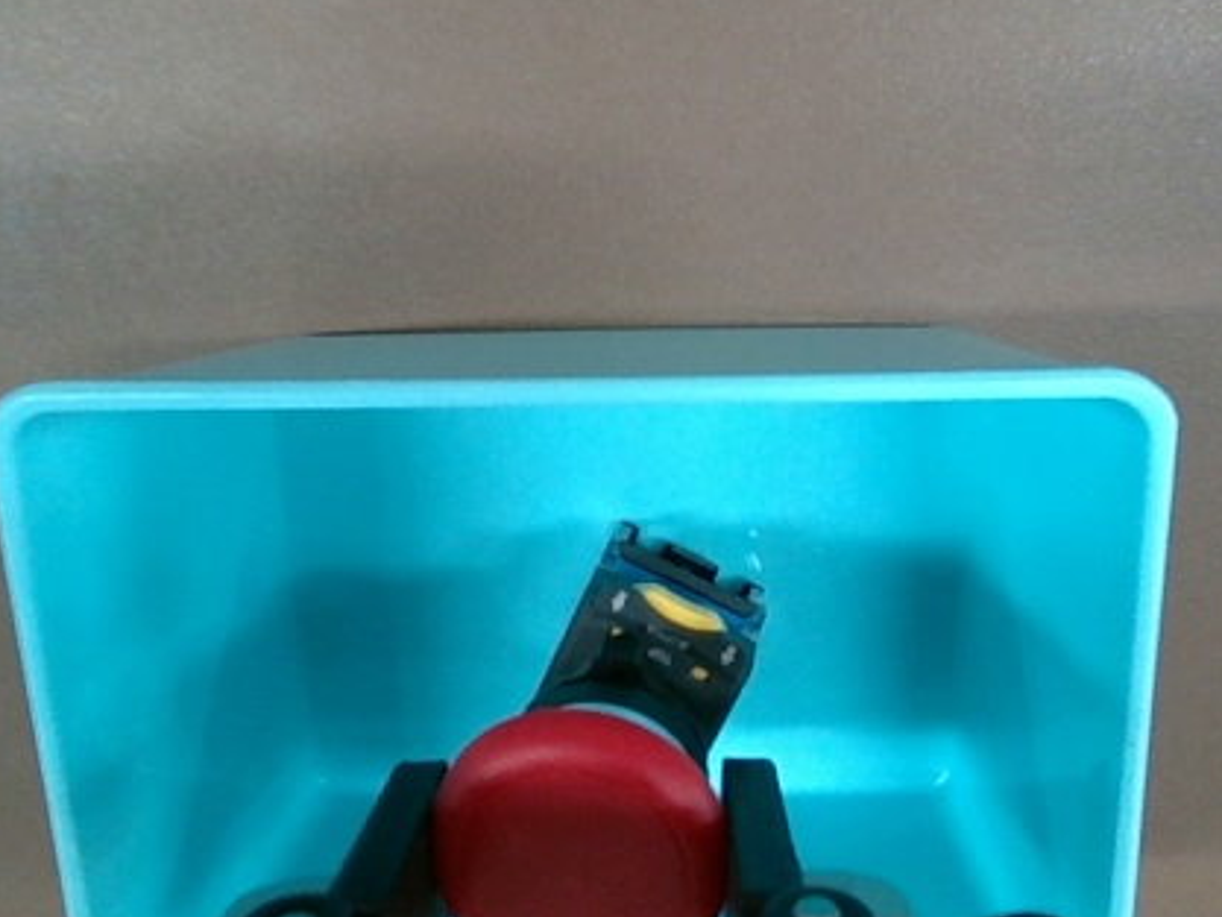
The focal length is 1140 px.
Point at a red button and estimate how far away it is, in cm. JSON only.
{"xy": [578, 830], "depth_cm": 13.9}
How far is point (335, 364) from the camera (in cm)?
15.9
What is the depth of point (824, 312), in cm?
20.3
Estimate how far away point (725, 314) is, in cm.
20.3
